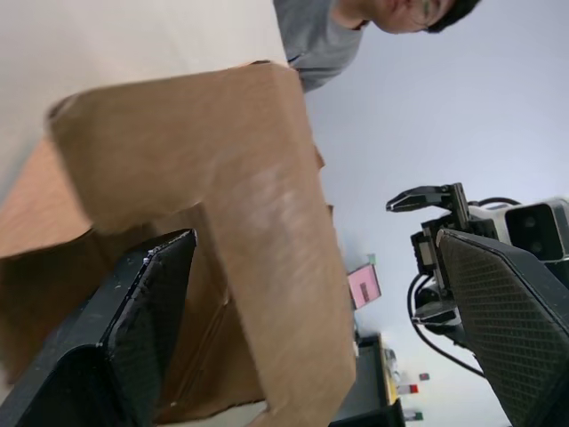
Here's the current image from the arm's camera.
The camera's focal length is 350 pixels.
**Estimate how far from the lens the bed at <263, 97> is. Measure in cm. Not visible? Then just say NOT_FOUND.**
NOT_FOUND

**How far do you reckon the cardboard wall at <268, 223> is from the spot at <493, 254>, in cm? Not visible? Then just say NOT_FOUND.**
5.4

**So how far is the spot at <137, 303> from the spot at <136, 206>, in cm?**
2.0

